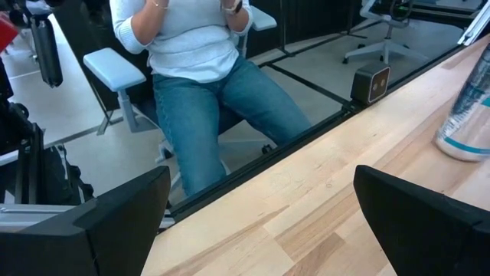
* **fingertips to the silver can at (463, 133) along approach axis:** 14.6 centimeters
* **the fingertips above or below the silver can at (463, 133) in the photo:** below
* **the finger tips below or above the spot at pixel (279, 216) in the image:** above
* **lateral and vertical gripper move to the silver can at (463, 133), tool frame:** right by 21.6 centimeters, down by 3.0 centimeters
